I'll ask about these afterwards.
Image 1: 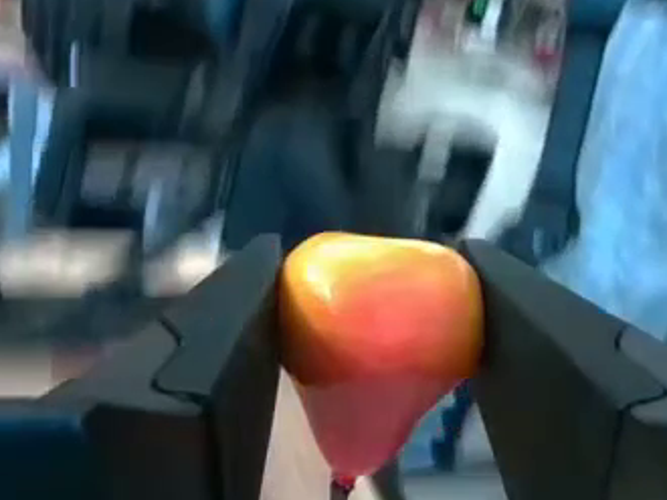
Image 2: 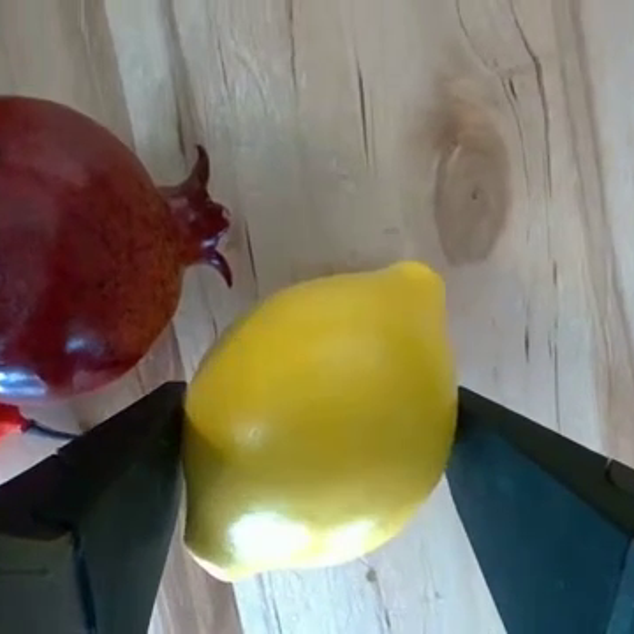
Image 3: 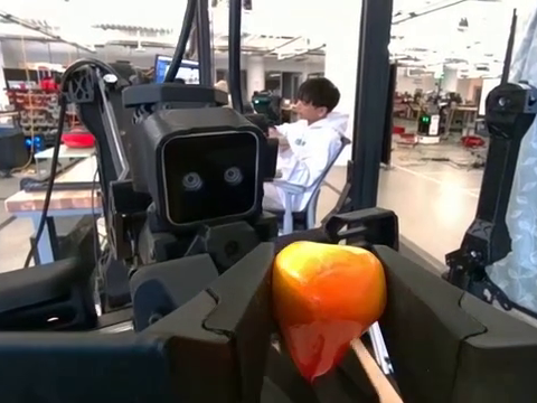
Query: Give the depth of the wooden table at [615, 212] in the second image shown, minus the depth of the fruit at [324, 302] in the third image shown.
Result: 37 millimeters
